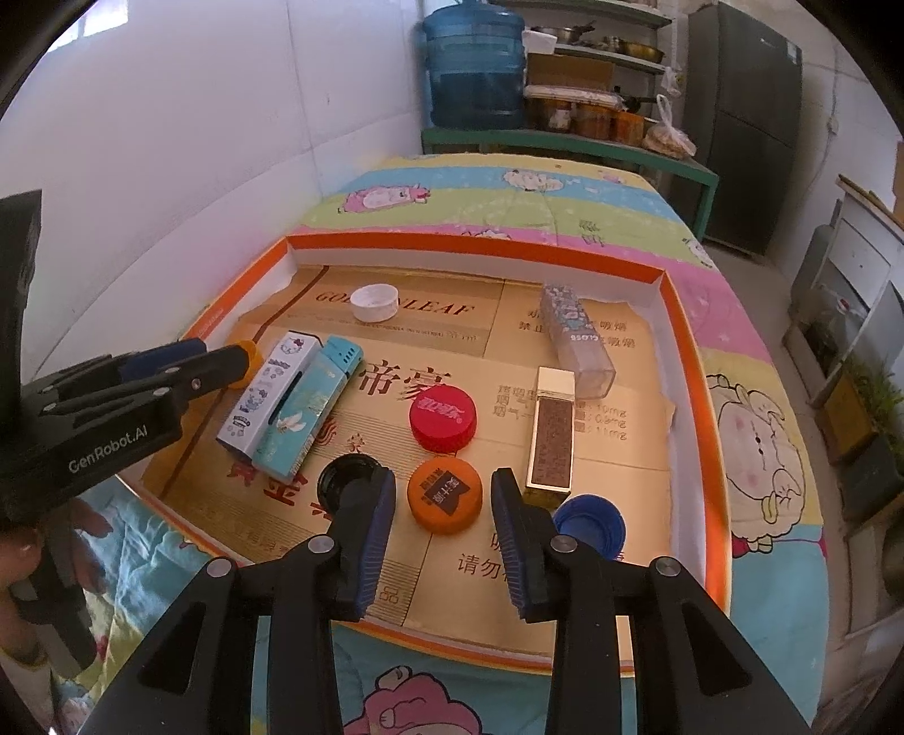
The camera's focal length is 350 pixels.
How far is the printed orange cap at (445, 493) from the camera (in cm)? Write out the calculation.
True size ~ 3.1 cm
Edge pixels: (445, 456), (445, 534)
Size in pixels = 534 - 456 = 78 px
Depth = focal length * true size / size in pixels = 350 * 3.1 / 78 = 13.9 cm
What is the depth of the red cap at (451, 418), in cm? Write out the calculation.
True size ~ 2.9 cm
Edge pixels: (409, 418), (476, 418)
Size in pixels = 476 - 409 = 67 px
Depth = focal length * true size / size in pixels = 350 * 2.9 / 67 = 15.1 cm
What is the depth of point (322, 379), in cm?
16.9
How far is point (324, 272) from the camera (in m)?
0.268
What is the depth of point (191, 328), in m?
0.186
